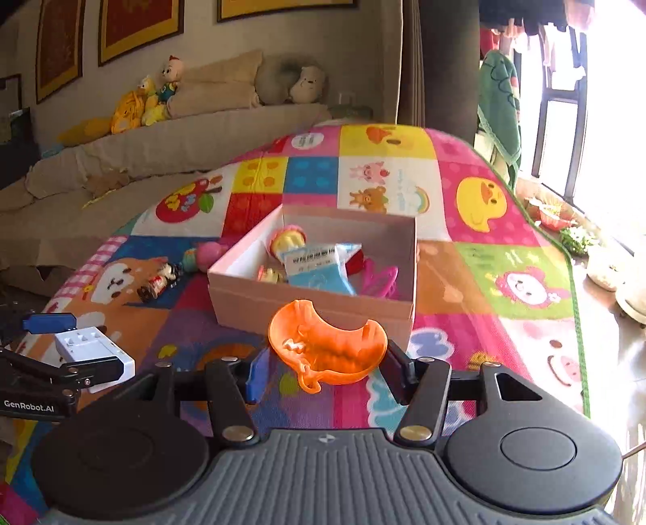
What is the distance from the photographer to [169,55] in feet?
3.78

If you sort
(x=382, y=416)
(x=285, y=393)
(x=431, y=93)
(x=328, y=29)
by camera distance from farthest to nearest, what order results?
(x=328, y=29) → (x=431, y=93) → (x=285, y=393) → (x=382, y=416)

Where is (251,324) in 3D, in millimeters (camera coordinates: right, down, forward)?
(-76, 53, 296)

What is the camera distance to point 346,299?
24.8 cm

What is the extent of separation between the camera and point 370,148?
1.876 ft

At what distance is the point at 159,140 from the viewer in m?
1.20

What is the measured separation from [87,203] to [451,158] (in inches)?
56.60

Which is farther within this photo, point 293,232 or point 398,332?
point 293,232

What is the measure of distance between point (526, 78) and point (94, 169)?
378.6 centimetres

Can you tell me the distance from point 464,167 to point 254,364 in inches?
23.42

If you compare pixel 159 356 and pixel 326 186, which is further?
pixel 326 186

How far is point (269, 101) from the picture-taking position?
114.5 cm

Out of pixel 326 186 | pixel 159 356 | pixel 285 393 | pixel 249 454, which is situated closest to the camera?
pixel 249 454

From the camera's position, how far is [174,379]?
0.258 ft

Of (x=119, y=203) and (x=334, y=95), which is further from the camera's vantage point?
(x=334, y=95)

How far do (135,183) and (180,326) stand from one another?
1278 mm

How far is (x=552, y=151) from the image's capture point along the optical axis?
2.18m

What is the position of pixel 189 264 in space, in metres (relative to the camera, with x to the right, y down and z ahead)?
(-0.192, -0.012, 0.390)

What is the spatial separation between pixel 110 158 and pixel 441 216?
5.481ft

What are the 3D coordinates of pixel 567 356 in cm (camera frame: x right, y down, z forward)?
(28.9, 10.1, 26.5)

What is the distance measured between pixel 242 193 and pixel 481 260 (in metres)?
0.43

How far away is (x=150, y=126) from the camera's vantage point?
1.18 metres

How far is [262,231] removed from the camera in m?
0.38
